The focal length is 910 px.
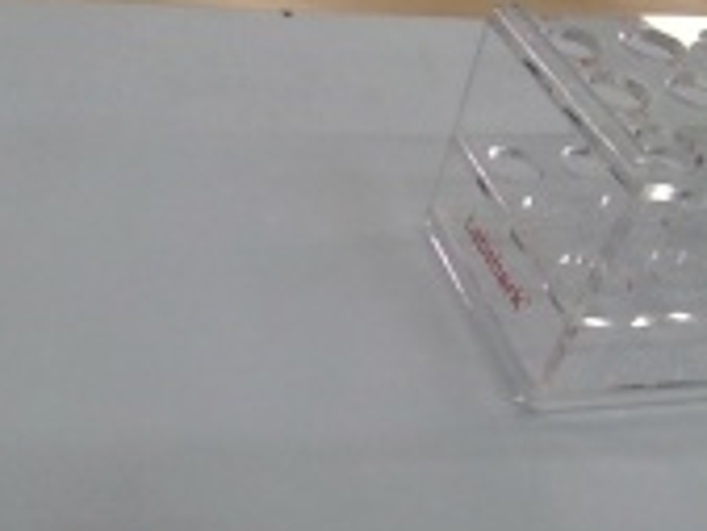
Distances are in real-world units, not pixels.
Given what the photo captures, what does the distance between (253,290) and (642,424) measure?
11.0cm

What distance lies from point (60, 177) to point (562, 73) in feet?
0.500

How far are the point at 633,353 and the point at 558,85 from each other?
78 mm

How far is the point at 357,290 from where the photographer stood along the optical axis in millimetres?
267

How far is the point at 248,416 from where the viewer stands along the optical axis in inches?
8.73

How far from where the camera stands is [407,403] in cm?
23.6

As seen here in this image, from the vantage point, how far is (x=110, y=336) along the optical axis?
0.766 ft

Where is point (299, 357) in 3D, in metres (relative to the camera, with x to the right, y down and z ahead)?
(-0.015, 0.025, 0.241)

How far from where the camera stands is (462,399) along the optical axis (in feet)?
0.791

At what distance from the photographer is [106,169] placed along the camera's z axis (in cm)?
29.1

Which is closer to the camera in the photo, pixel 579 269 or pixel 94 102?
pixel 579 269

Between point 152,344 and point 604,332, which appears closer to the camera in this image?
point 152,344

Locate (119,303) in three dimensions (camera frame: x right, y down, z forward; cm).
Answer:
(-6.4, 1.0, 24.4)

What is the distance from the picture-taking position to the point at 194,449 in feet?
0.688

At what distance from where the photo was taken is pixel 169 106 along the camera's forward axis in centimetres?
32.7

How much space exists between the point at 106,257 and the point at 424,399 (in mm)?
99

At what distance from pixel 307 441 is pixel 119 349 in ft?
0.181

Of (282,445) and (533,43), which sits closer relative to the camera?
(282,445)

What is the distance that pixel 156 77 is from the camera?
1.119ft

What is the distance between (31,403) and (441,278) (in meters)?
0.128

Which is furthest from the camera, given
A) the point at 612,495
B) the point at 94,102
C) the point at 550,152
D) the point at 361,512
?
the point at 94,102

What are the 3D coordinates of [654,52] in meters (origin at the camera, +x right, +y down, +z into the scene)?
(0.077, -0.055, 0.256)

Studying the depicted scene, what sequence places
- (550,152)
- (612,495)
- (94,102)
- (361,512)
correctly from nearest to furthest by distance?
(361,512)
(612,495)
(550,152)
(94,102)
